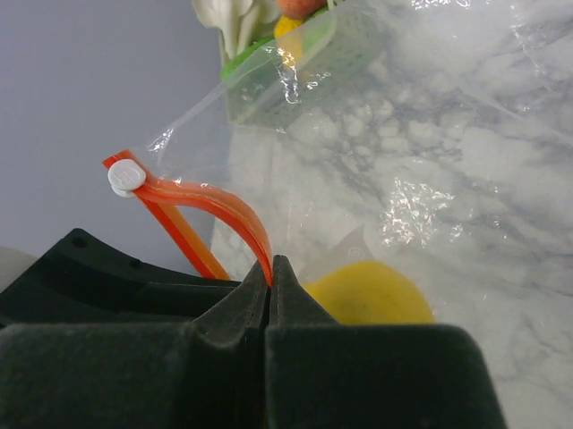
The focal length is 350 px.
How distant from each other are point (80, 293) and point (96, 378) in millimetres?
182

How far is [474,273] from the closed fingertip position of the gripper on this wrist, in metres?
0.222

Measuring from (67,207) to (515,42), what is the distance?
0.640m

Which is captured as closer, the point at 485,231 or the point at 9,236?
the point at 485,231

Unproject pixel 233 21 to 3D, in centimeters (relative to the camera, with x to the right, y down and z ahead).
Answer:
(-7.3, -25.6, 45.7)

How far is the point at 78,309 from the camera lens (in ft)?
0.527

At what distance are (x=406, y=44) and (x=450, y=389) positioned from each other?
1.296ft

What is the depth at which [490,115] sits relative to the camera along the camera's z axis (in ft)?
0.956

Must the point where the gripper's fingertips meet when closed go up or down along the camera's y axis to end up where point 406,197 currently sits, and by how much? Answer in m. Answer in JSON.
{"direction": "up", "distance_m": 0.039}

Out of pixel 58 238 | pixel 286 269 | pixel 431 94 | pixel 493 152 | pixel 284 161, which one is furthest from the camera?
pixel 58 238

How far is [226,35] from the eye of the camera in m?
0.471

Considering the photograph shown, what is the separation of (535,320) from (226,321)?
27.4 centimetres

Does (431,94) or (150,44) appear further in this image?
(150,44)

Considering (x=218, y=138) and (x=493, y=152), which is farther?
(x=218, y=138)

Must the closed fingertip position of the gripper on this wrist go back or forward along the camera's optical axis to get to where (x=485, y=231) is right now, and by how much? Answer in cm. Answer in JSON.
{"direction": "forward", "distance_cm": 14.1}

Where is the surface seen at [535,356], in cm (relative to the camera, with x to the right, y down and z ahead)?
(18.4, 10.4, 25.8)

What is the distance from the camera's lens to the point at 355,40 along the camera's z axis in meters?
0.352

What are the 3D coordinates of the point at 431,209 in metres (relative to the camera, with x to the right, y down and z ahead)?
(0.134, -0.006, 0.330)

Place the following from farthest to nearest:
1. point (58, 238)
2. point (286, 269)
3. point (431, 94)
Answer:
point (58, 238) → point (431, 94) → point (286, 269)

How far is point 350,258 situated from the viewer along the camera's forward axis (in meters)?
0.406

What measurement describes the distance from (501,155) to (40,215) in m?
0.642

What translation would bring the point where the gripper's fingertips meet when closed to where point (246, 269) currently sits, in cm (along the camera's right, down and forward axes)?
(-6.4, 6.9, 43.7)

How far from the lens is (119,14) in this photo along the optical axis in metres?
0.533

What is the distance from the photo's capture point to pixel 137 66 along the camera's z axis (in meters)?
0.569

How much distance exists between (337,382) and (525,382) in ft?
1.022

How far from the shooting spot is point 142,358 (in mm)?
32

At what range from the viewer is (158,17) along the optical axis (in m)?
0.562
